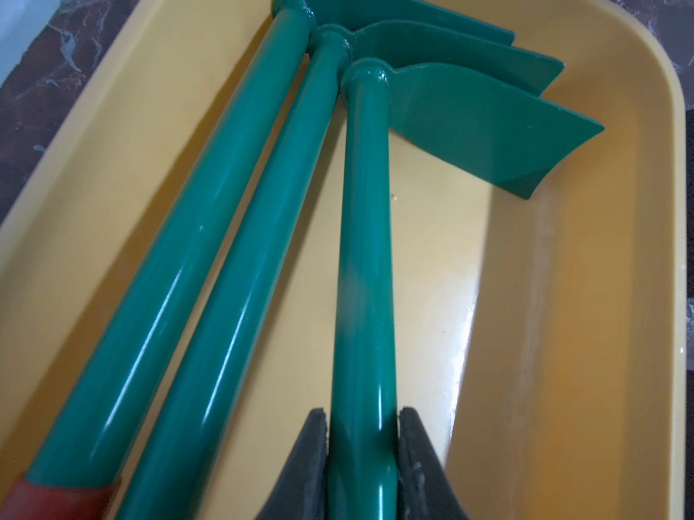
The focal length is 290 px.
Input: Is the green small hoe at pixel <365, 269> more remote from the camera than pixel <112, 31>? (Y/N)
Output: N
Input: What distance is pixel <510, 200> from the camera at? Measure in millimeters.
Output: 196 mm
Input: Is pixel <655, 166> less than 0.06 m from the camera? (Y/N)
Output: N
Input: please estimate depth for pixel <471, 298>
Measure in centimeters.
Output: 17.9 cm
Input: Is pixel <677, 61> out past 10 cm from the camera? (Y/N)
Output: Y
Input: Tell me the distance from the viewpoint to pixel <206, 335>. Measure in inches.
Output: 4.2 in
